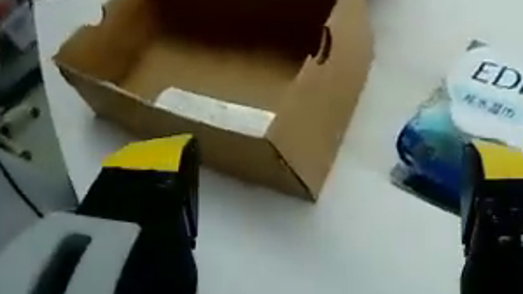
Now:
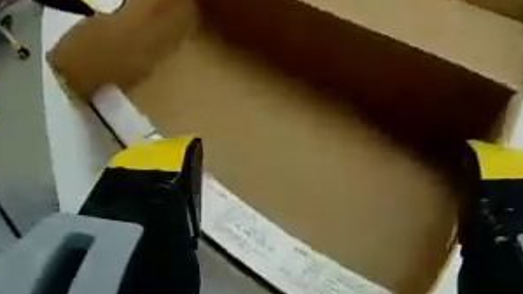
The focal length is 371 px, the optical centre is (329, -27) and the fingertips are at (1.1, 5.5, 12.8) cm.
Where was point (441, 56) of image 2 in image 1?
out of view
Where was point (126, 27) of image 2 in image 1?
[109, 36]
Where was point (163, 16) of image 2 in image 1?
[134, 27]
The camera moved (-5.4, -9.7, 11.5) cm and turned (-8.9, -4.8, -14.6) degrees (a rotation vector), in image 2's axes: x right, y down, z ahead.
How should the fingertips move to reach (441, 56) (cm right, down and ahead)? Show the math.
Same point in image 1: out of view, so can't triangulate
Depth by eye ≈ 19.9 cm
Right of the camera ≈ 6.3 cm
Down from the camera ≈ 4.7 cm
Offset = (right, down, depth) - fingertips = (6.3, 4.7, 19.9) - (1.1, 5.5, 12.8) = (5.2, -0.8, 7.1) cm
Is that point where the fingertips would close? no
